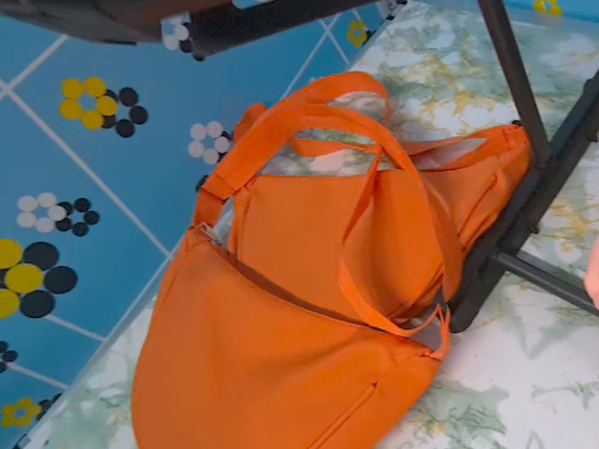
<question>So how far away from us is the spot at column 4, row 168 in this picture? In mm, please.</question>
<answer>647 millimetres</answer>
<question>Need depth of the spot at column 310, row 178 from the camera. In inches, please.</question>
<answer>23 inches</answer>
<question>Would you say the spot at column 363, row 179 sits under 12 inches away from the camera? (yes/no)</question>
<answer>No</answer>
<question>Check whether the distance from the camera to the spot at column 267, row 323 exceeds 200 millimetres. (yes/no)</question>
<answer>Yes</answer>
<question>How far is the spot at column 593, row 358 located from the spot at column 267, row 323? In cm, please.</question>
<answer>28 centimetres</answer>
